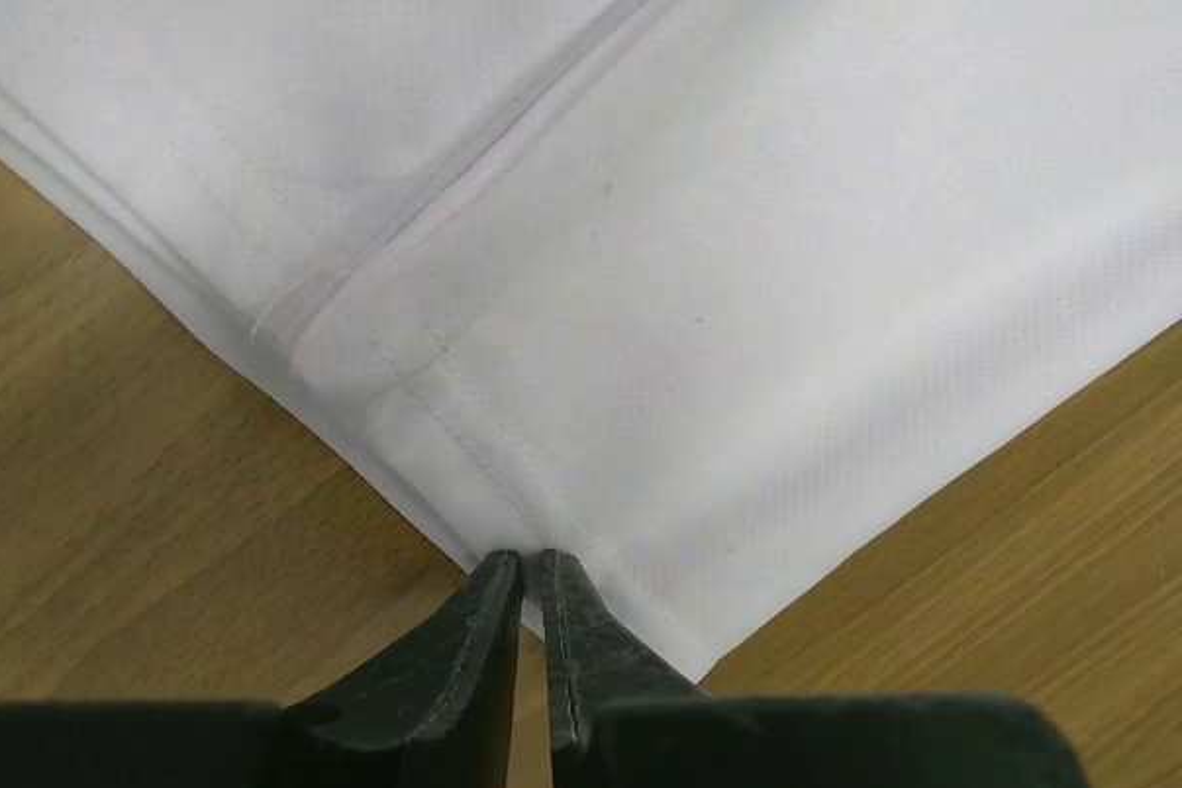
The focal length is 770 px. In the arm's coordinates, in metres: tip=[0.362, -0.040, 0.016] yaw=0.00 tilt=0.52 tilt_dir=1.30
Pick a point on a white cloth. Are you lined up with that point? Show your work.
White cloth: pixel (661, 289)
Where the gripper would land: (528, 556)
Gap right in the picture ≈ 0.025 m
Gap up in the picture ≈ 0.052 m
Picture right, in the arm's axes = (cos(yaw), sin(yaw)) = (cos(0.00), sin(0.00)) = (1.000, 0.000)
Picture up, in the arm's axes = (-sin(yaw), cos(yaw)) = (0.000, 1.000)
Move = gap right · picture right + gap up · picture up = 0.025 · (1.000, 0.000) + 0.052 · (0.000, 1.000) = (0.025, 0.052) m
New position = tip + move = (0.362, -0.040) + (0.025, 0.052) = (0.387, 0.012) m
Distance to move = √(0.025² + 0.052²) = 0.058 m
Lined up (within 0.02 m)? 0.058 ≥ 0.02, so no
